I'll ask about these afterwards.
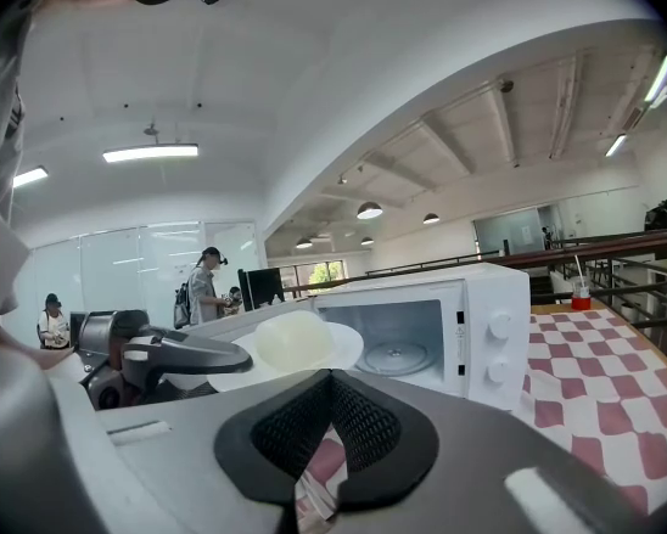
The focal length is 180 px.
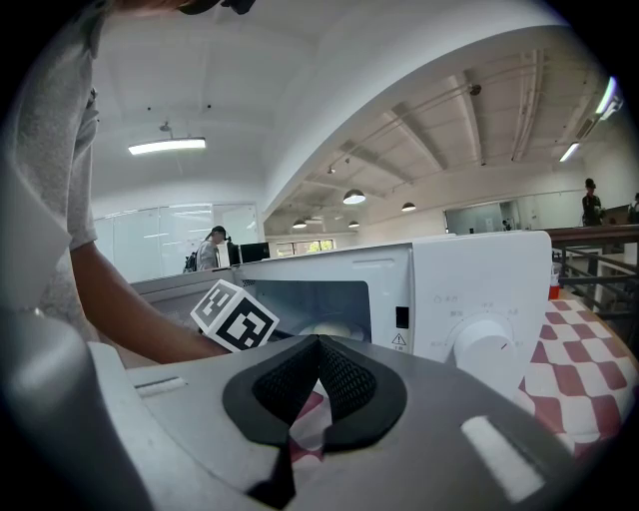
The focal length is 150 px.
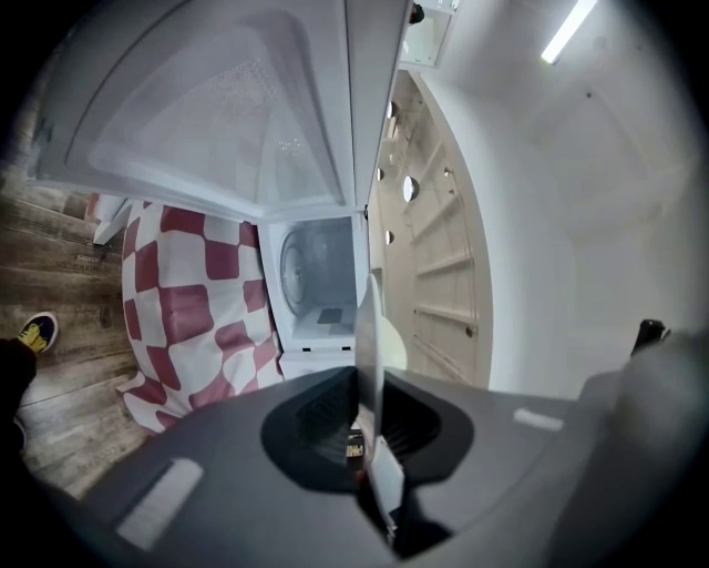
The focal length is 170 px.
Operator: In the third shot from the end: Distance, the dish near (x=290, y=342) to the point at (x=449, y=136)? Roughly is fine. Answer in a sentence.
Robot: Measured point to point, the dish near (x=290, y=342) and the point at (x=449, y=136) are 4.8 m apart.
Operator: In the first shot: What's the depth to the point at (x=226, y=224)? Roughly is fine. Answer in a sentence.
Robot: From where the picture was taken, the point at (x=226, y=224) is about 3.0 m away.
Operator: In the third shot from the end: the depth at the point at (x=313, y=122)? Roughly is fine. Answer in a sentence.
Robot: The z-distance from the camera to the point at (x=313, y=122) is 1.9 m.
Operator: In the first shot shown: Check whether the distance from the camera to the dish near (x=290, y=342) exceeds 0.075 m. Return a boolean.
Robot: true
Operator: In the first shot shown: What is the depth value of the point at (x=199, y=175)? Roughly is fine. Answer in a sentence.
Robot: The point at (x=199, y=175) sits 2.6 m from the camera.
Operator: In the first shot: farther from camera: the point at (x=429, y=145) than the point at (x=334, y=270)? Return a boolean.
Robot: false
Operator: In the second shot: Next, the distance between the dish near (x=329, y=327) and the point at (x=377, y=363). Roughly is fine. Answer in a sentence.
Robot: The Euclidean distance from the dish near (x=329, y=327) to the point at (x=377, y=363) measures 0.3 m.
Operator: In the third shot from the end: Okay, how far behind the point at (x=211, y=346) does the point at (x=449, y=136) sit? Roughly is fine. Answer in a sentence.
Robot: The distance from the camera to the point at (x=449, y=136) exceeds that to the point at (x=211, y=346) by 2.9 m.
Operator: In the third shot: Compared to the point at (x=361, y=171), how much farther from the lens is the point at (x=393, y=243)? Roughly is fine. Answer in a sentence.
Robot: Along the viewing axis, the point at (x=393, y=243) lies beyond the point at (x=361, y=171) by 5.3 m.
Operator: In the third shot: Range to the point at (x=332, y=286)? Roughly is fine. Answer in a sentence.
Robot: The camera sees the point at (x=332, y=286) at a depth of 0.6 m.
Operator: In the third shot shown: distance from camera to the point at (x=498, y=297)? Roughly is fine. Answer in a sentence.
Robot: The point at (x=498, y=297) has a depth from the camera of 1.3 m.
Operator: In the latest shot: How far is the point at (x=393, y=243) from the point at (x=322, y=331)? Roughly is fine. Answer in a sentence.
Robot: The vector from the point at (x=393, y=243) to the point at (x=322, y=331) has a length of 5.4 m.
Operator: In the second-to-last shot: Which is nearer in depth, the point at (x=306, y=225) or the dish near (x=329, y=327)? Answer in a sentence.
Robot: From the camera's viewpoint, the closer of the point at (x=306, y=225) and the dish near (x=329, y=327) is the dish near (x=329, y=327).
